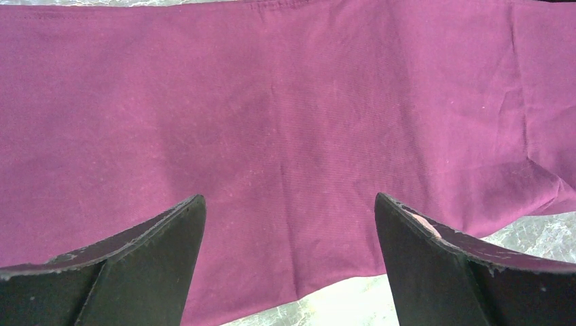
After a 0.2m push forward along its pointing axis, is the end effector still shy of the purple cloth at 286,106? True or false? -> False
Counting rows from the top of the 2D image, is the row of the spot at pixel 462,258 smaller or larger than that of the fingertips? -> Larger
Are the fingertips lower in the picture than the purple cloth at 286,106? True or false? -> True
